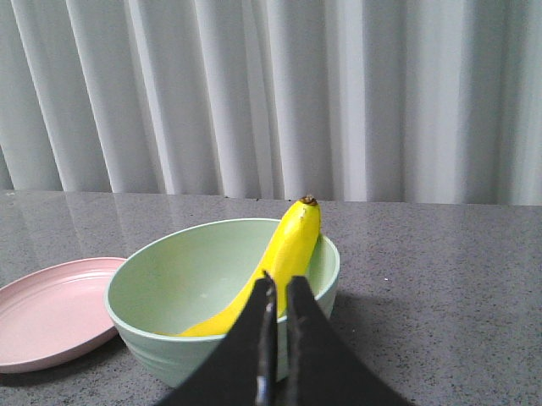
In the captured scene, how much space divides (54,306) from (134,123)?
18.66 inches

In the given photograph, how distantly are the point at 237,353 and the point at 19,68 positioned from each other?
1.057m

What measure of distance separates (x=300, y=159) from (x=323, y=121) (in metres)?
0.082

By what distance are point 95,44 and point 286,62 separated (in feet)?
1.322

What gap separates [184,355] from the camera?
281 millimetres

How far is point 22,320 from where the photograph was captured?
0.480 metres

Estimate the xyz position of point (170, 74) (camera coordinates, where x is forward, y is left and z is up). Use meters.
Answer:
(0.809, 0.202, 0.232)

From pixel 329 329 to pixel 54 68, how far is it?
3.229 feet

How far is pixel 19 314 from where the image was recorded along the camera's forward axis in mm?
492

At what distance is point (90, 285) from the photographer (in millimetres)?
535

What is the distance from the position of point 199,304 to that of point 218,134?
1.464 feet

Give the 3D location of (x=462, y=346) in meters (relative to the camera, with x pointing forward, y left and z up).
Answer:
(0.374, -0.169, -0.136)

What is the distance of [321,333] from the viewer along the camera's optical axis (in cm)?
8.3

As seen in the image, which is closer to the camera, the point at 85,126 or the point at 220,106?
the point at 220,106

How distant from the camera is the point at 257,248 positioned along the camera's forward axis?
0.449 meters

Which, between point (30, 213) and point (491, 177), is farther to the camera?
point (30, 213)

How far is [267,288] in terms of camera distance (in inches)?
4.09

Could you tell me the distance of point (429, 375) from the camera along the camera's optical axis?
1.136 feet

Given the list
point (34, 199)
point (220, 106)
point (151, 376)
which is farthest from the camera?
point (34, 199)

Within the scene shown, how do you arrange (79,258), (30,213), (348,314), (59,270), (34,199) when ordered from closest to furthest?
(348,314) → (59,270) → (79,258) → (30,213) → (34,199)

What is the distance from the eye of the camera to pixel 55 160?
0.965 m

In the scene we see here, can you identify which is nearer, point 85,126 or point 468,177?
point 468,177

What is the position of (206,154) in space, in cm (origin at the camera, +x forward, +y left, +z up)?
(85.2, 14.0, 8.2)
